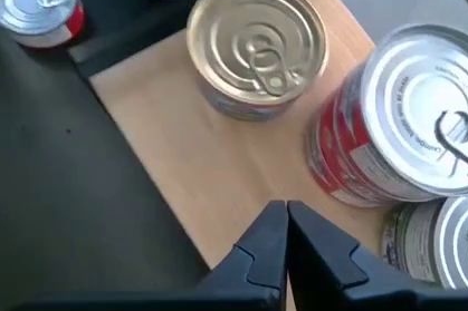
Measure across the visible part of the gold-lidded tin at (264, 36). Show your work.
Actual size ≈ 8.1 cm
Edges: (200, 74), (312, 9)
Size in pixels = √((312 − 200)² + (74 − 9)²) = 129 px
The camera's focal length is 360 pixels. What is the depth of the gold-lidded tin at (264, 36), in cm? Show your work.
Depth = focal length × actual size / size in pixels = 360 × 8.1 / 129 = 22.6 cm
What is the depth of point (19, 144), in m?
0.370
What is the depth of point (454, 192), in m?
0.168
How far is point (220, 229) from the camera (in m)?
0.241
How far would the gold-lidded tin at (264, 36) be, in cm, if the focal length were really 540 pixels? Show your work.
Depth = focal length × actual size / size in pixels = 540 × 8.1 / 129 = 33.9 cm
